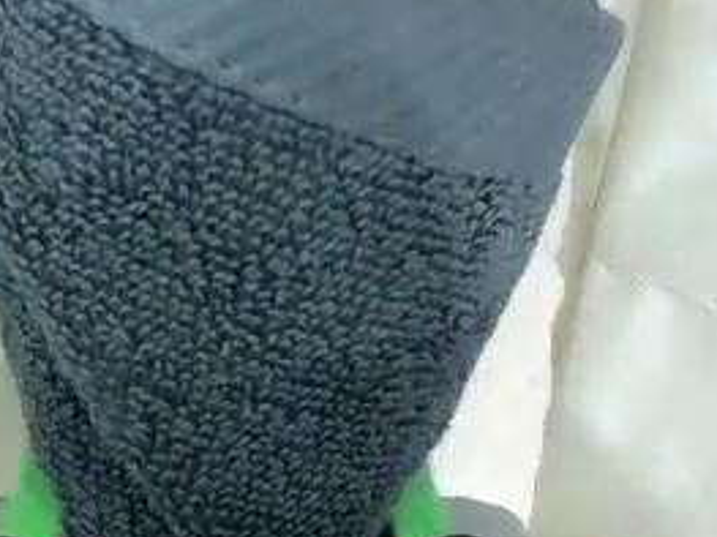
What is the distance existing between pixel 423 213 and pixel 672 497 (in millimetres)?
206

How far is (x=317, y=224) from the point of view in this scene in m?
0.097

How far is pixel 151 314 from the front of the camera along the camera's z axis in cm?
10.0

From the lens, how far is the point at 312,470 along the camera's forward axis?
0.111m

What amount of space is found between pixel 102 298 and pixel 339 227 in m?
0.025

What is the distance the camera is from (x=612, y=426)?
28.5cm

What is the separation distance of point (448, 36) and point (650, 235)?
171 mm

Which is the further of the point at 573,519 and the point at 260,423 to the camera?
the point at 573,519

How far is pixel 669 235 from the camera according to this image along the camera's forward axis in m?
0.250

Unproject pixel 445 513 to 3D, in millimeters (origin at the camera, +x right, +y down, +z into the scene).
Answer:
(12, 32, 125)

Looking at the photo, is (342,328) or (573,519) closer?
(342,328)

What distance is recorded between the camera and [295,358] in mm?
104

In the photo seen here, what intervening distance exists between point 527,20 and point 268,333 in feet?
0.142

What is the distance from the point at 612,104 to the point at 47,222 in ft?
0.617

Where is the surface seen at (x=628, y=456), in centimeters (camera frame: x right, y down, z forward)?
(8.0, 5.6, 28.3)

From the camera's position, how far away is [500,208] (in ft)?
0.342

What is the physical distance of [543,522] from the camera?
1.025 feet

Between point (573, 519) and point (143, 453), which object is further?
point (573, 519)

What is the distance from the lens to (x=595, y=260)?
271 mm

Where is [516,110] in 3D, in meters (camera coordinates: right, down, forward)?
(0.017, -0.017, 0.103)

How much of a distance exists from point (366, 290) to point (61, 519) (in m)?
0.048
